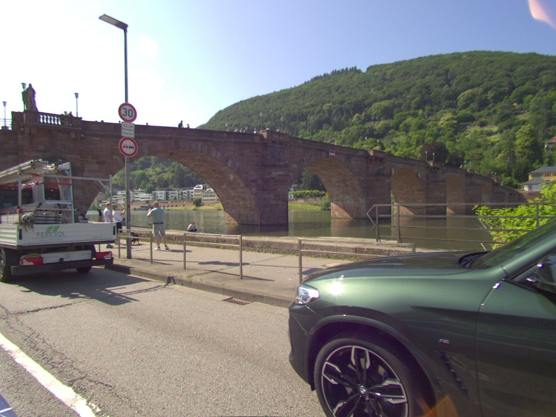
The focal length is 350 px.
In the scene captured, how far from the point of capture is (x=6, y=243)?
6.89 metres

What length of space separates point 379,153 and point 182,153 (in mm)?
41060

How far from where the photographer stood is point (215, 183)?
48954 millimetres

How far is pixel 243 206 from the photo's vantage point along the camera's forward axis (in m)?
49.1

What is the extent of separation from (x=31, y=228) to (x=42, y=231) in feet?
0.89

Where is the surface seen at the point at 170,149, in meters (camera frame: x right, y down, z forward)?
(-11.91, -6.40, 37.62)

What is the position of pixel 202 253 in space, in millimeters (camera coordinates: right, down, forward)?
(-2478, 1433, 11162)

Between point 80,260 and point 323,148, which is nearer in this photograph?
point 80,260

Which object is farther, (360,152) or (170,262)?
(360,152)

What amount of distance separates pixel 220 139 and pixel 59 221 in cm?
3640

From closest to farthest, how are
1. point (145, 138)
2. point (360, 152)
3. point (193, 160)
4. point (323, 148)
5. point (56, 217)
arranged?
point (56, 217)
point (145, 138)
point (193, 160)
point (323, 148)
point (360, 152)

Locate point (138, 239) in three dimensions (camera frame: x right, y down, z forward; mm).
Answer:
(-4123, 892, 9941)

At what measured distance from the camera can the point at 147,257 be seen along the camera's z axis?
35.0 feet

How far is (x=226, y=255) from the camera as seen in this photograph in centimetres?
1056

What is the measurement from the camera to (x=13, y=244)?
21.3 ft

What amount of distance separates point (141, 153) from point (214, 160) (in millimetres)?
9622

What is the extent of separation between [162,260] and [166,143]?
29924mm

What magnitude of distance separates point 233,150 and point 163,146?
974cm

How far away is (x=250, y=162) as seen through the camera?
46.1 meters

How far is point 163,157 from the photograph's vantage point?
44.1 meters

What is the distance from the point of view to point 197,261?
31.2 ft

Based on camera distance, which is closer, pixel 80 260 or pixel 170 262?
pixel 80 260

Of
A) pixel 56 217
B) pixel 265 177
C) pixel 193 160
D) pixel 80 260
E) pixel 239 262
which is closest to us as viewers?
pixel 56 217
